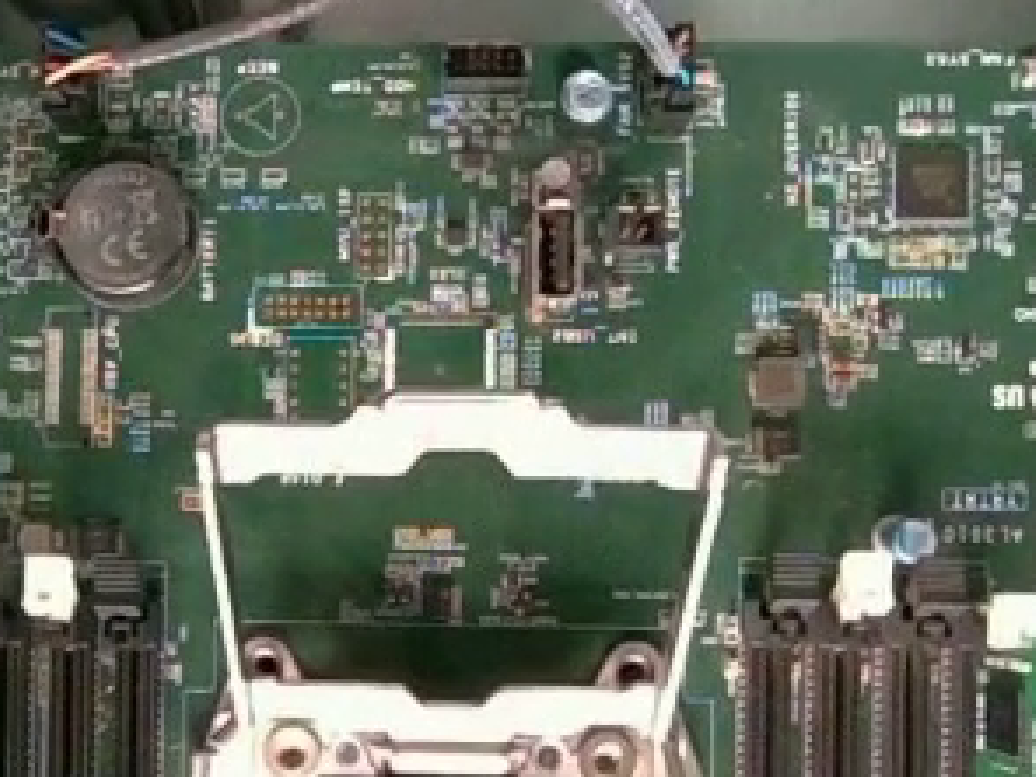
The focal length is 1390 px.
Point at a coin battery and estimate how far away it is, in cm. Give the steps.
Position in the image: (117, 229)
Opposite edges: (72, 175), (181, 284)
Size in the image = sqrt((181 - 72)^2 + (284 - 175)^2) = 154 px
Real size ≈ 2.3 cm
Distance = focal length * real size / size in the image = 1390 * 2.3 / 154 = 20.8 cm
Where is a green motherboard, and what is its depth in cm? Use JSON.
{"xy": [383, 208], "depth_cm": 21.3}
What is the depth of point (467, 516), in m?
0.211
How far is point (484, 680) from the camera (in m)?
0.210
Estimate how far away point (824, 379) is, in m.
0.209
